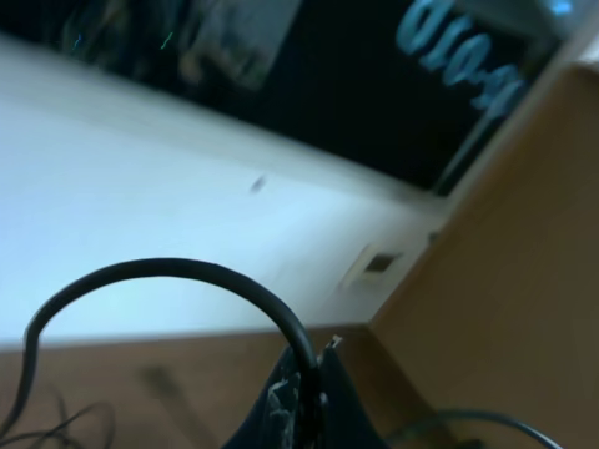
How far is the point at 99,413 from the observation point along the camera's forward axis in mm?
544

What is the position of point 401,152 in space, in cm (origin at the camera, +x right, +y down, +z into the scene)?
(20.3, -14.3, 79.8)

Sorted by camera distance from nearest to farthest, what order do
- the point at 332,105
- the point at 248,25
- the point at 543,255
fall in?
the point at 248,25, the point at 332,105, the point at 543,255

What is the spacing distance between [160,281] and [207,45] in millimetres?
360

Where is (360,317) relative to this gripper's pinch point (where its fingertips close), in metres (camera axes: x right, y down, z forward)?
(0.154, 0.207, 0.948)

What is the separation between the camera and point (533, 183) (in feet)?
2.697

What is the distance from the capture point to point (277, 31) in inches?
21.07

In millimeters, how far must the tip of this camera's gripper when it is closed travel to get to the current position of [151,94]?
480

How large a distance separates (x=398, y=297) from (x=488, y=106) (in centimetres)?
49.9

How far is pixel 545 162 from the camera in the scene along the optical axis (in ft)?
2.658

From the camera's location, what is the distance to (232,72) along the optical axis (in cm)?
53.8

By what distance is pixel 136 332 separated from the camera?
0.683 metres

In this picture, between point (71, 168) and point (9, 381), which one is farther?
point (9, 381)

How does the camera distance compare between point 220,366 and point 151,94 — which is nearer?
point 151,94

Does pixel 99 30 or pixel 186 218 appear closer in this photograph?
pixel 99 30

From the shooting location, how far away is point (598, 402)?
26.69 inches

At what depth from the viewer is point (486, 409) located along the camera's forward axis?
81.8 centimetres

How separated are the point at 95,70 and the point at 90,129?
66 mm

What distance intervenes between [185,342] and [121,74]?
0.447 meters

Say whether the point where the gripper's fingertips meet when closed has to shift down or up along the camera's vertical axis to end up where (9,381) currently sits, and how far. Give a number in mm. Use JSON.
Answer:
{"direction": "down", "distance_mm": 163}

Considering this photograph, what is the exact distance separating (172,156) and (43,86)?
0.509 ft

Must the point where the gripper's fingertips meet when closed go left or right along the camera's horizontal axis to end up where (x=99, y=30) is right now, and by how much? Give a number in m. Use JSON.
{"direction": "left", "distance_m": 0.217}

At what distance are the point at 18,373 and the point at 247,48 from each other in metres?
0.514

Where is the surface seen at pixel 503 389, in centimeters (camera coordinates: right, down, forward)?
(41.6, 33.7, 80.0)

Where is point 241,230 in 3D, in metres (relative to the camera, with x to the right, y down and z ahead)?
(-0.093, 0.009, 0.664)

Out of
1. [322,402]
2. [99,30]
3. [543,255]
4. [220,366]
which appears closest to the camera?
[322,402]

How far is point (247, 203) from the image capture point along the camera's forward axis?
24.98 inches
